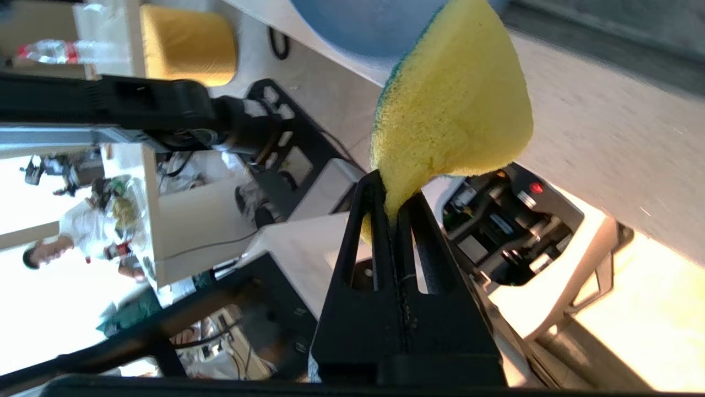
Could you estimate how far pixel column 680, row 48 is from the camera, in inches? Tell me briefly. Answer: The depth of pixel column 680, row 48 is 14.4 in.
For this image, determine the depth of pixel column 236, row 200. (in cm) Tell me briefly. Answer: In this image, the depth of pixel column 236, row 200 is roughly 204.5 cm.
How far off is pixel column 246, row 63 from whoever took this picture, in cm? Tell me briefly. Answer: Seen from the camera, pixel column 246, row 63 lies at a depth of 211.8 cm.
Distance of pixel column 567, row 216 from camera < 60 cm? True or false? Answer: false
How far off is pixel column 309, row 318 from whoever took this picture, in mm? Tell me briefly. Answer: In this image, the depth of pixel column 309, row 318 is roughly 253 mm.
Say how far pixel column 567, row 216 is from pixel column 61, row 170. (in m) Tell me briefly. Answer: A string stretched from pixel column 567, row 216 to pixel column 61, row 170 would measure 4.431 m.
